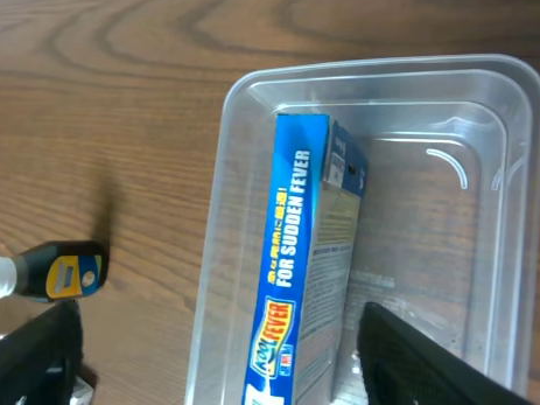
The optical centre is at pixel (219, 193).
Question: Compute the offset of the bottle from the fingertips (where they meet when closed) in the camera frame, x right, y down, z forward, in m.
Answer: -0.131, 0.029, 0.212

